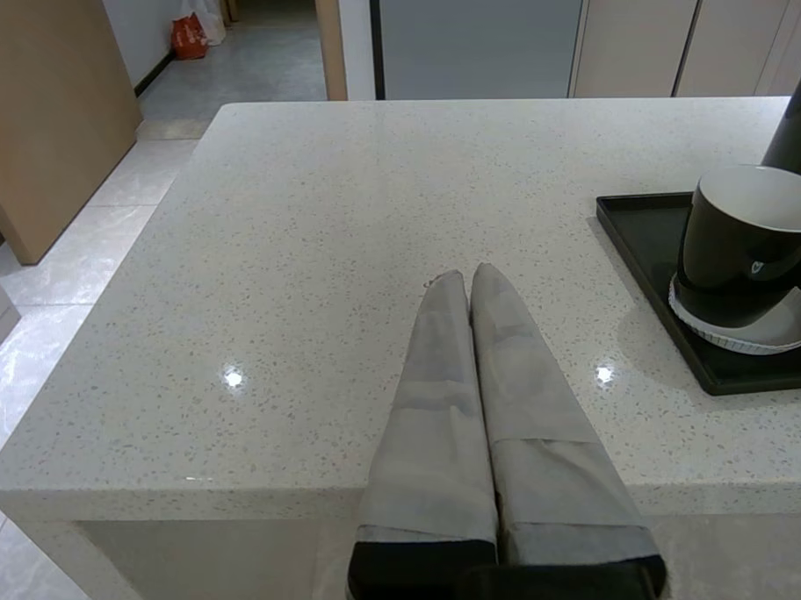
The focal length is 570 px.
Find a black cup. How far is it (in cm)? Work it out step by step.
Location: (763, 213)
Edge pixels: (694, 315), (788, 172)
Apparent size = sqrt((788 - 694)**2 + (315 - 172)**2) = 171 px
Real size ~ 12.0 cm
Depth = focal length * real size / apparent size = 570 * 12.0 / 171 = 40.0 cm
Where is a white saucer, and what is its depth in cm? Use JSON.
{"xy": [783, 330], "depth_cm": 42.0}
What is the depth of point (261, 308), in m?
0.457
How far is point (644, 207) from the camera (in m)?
0.556
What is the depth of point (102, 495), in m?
0.343
